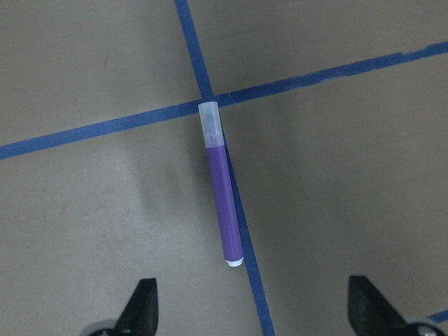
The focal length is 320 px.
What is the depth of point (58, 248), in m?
0.257
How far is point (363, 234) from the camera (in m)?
0.289
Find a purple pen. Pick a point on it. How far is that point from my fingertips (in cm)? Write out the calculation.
Where the fingertips would meet: pixel (251, 285), depth ≈ 16.0 cm
Purple pen: pixel (208, 112), depth ≈ 25.5 cm
Forward = object depth - fingertip depth = 25.5 - 16.0 = 9.5 cm
Right of the fingertips ≈ -2.6 cm
Down from the fingertips ≈ -10.2 cm
Straight-line distance = √(forward² + right² + down²) = √(9.5² + (-2.6)² + (-10.2)²) = 14.2 cm
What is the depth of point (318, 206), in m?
0.282
